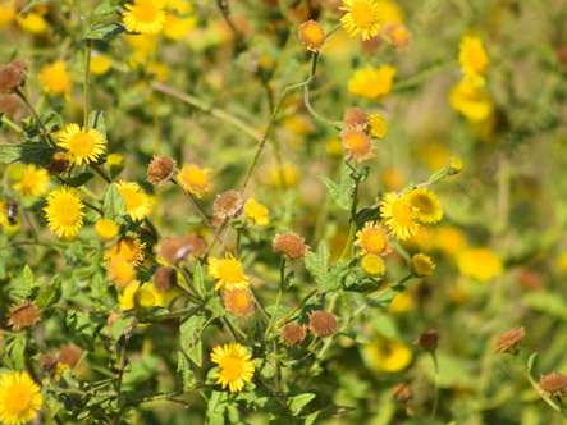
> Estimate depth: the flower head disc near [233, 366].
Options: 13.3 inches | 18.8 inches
13.3 inches
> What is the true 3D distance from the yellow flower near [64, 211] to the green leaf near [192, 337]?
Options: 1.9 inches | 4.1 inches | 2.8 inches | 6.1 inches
2.8 inches
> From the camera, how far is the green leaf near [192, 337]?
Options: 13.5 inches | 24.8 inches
13.5 inches
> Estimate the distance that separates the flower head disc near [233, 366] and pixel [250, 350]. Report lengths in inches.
0.6 inches
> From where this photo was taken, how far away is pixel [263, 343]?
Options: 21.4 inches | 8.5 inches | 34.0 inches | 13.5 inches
13.5 inches
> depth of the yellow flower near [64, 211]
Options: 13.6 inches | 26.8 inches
13.6 inches
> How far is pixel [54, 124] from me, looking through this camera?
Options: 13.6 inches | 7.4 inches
13.6 inches
